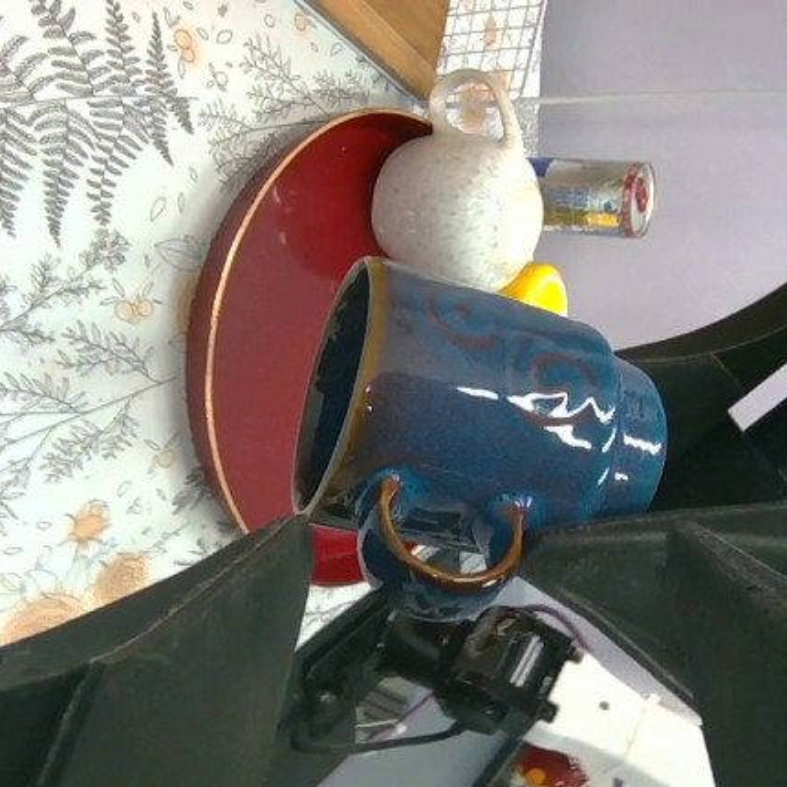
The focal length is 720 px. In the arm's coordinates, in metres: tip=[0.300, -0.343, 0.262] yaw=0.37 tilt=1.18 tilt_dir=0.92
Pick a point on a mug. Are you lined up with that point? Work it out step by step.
Mug: at (471, 412)
Where the gripper would land if lowered vertically: (452, 524)
Gap right in the picture ≈ 0.006 m
Gap up in the picture ≈ 0.023 m
Picture right, in the arm's axes = (cos(yaw), sin(yaw)) = (cos(0.37), sin(0.37)) = (0.932, 0.362)
Picture up, in the arm's axes = (-sin(yaw), cos(yaw)) = (-0.362, 0.932)
Move = gap right × picture right + gap up × picture up = 0.006 × (0.932, 0.362) + 0.023 × (-0.362, 0.932) = (-0.003, 0.024) m
Target = tip + move = (0.300, -0.343) + (-0.003, 0.024) = (0.297, -0.319) m
Distance to move = √((-0.003)² + 0.024²) = 0.024 m
Lined up (within 0.02 m)? 0.024 ≥ 0.02, so no
